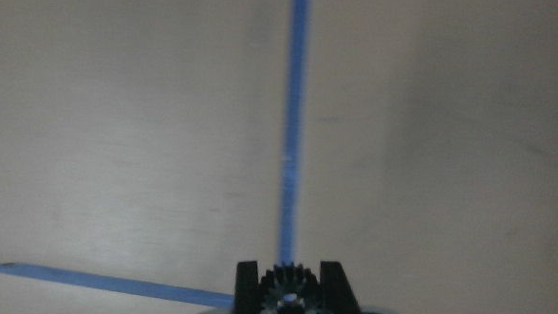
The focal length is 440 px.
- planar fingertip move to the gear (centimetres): left 0.1, then up 0.6
